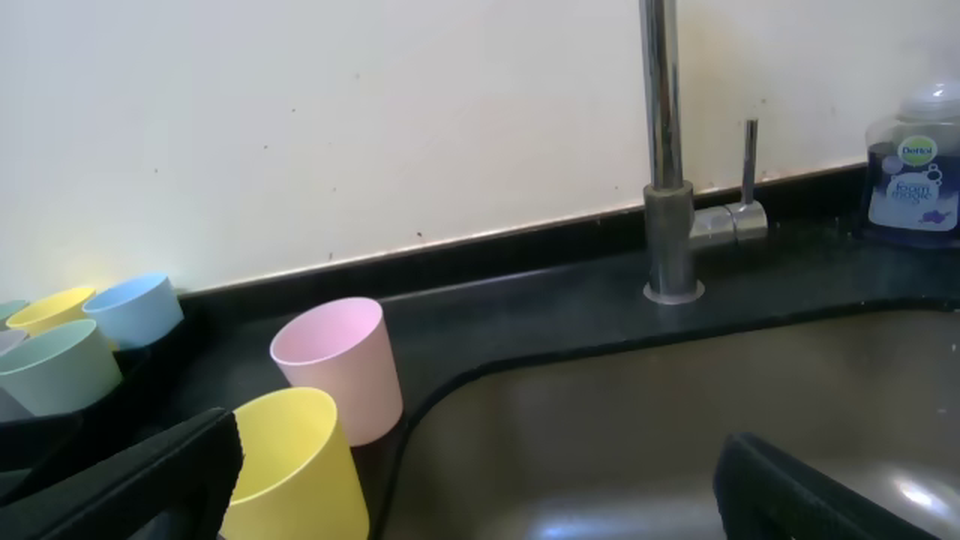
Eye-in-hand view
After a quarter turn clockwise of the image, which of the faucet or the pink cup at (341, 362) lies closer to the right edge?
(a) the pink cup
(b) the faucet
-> (b)
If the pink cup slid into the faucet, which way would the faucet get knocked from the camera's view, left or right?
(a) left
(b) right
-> (b)
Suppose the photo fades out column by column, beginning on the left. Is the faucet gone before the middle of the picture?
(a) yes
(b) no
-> (b)
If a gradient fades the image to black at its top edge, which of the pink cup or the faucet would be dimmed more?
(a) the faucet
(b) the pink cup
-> (a)
